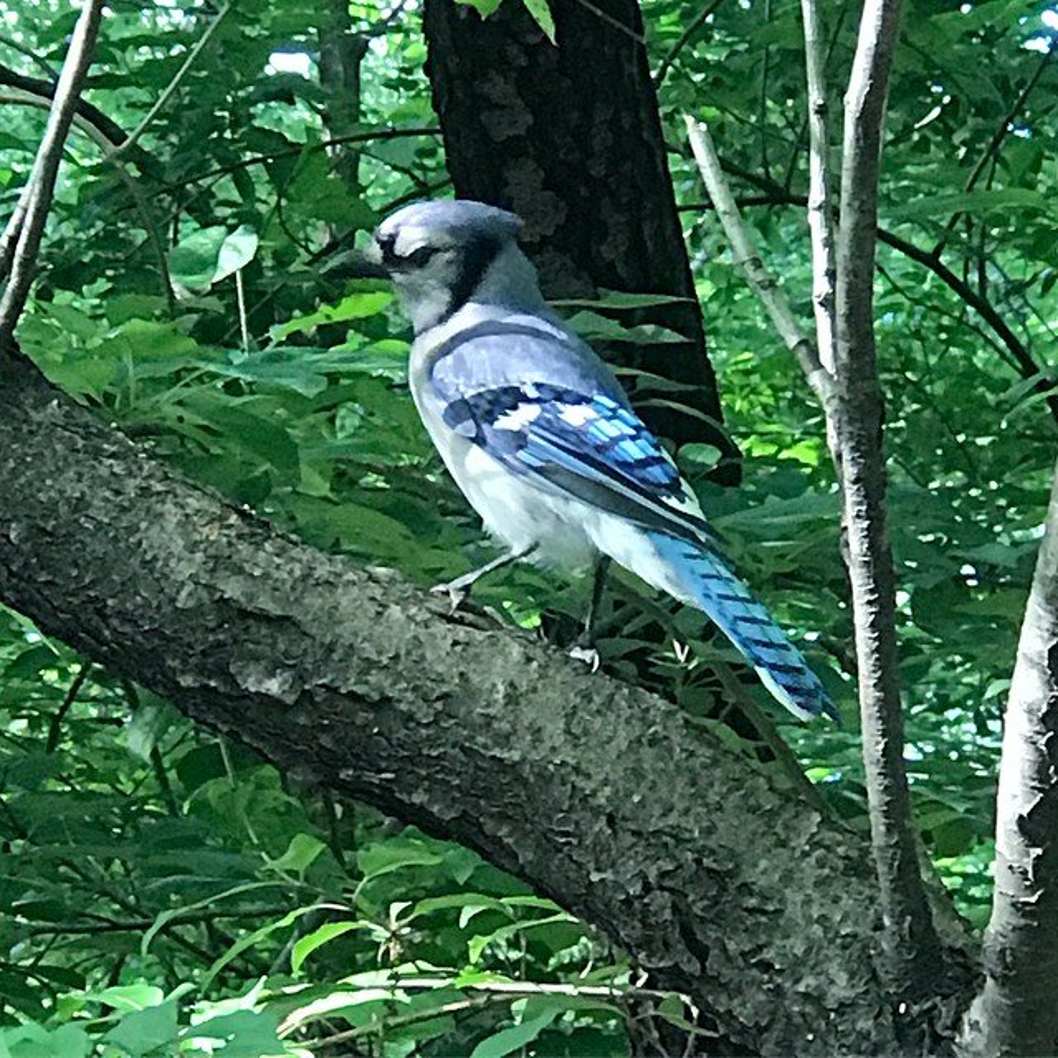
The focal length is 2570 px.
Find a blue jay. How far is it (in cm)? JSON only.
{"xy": [556, 430], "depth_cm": 99.0}
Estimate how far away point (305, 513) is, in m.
0.91
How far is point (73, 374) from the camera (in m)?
0.86
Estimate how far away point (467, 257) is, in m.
1.08
